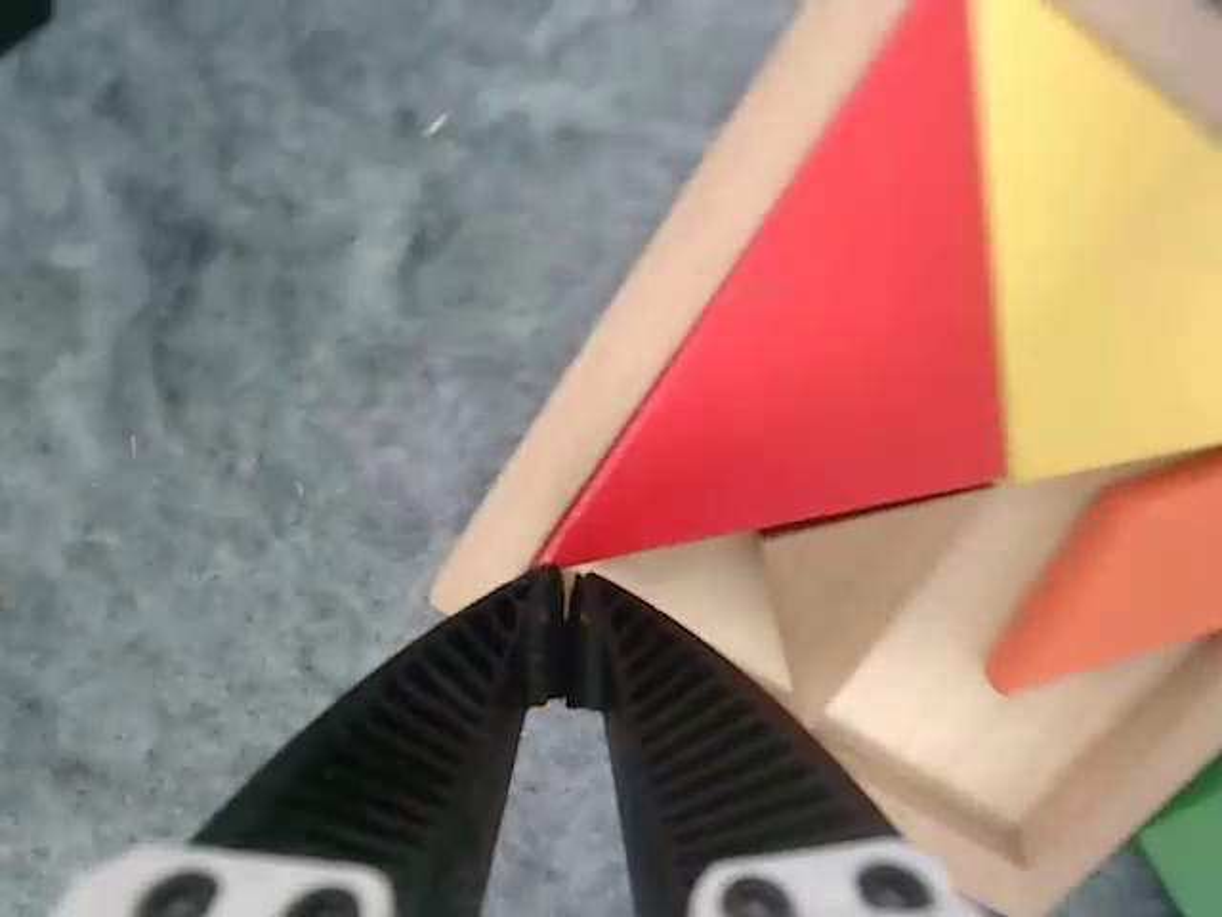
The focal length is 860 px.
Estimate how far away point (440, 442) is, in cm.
12.9
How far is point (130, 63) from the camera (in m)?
0.111
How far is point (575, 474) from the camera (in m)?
0.122
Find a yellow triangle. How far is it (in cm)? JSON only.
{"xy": [1089, 251], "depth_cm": 11.2}
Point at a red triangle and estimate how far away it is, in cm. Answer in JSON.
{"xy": [821, 365], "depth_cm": 11.6}
